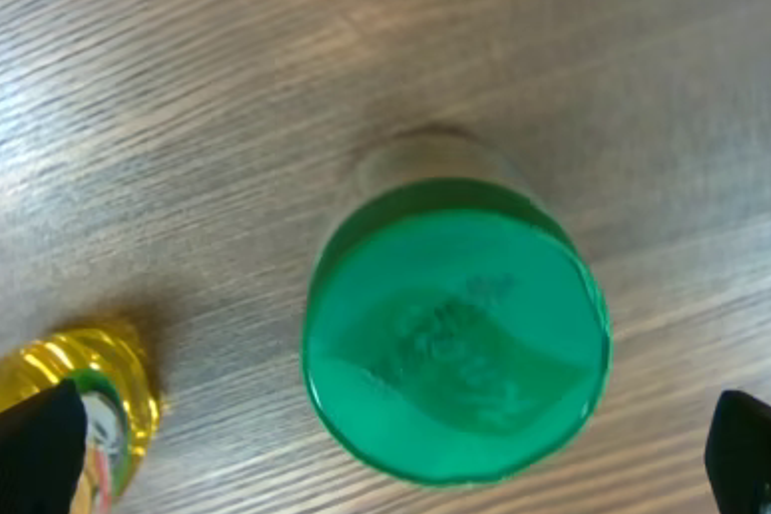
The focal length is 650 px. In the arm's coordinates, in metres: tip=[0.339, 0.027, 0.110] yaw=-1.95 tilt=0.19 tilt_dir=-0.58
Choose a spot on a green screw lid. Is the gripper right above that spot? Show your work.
Green screw lid: at (457, 357)
Where the gripper would land: (389, 307)
Error right in the picture: about 0.014 m
Error up in the picture: about -0.012 m
Picture right, in the arm's axes = (cos(yaw), sin(yaw)) = (cos(-1.95), sin(-1.95)) = (-0.370, -0.929)
Picture up, in the arm's axes = (-sin(yaw), cos(yaw)) = (0.929, -0.370)
Move = error right * picture right + error up * picture up = 0.014 * (-0.370, -0.929) + (-0.012) * (0.929, -0.370) = (-0.016, -0.009) m
Target = tip + move = (0.339, 0.027) + (-0.016, -0.009) = (0.323, 0.018) m
Length of the move = sqrt((-0.016)^2 + (-0.009)^2) = 0.018 m
Lined up (within 0.02 m)? 0.018 < 0.02, so yes
